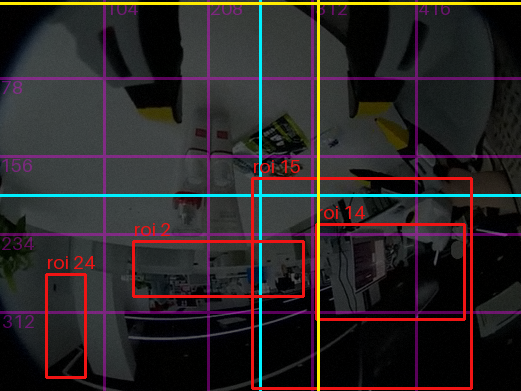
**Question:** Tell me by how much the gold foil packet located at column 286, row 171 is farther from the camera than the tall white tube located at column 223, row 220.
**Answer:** about 7.7 in

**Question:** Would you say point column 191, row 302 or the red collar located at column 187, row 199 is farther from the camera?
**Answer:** point column 191, row 302

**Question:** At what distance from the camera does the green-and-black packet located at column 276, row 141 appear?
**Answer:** about 12.7 in

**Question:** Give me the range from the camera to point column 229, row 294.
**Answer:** about 194.3 in

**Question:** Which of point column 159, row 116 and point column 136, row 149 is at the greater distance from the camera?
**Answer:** point column 136, row 149

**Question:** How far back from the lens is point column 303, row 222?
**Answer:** about 135.5 in

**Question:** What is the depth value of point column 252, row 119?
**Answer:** about 10.8 in

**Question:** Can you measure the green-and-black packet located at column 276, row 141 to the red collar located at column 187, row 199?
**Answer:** about 7.6 in

